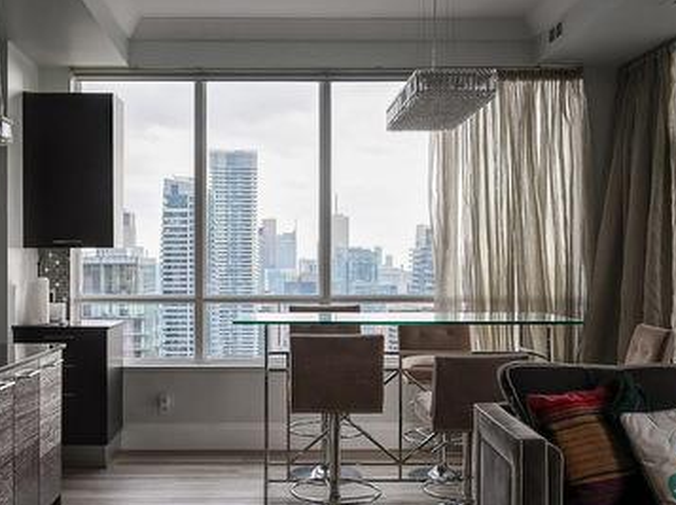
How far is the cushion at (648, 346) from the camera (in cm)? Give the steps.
Opposite edges: (627, 347), (672, 346)
Physical span ≈ 22.7 cm
Apparent span = √((672 − 627)² + (347 − 346)²) = 45 px
Focal length ≈ 760 px
Depth = focal length × physical span / apparent span = 760 × 22.7 / 45 = 383.4 cm
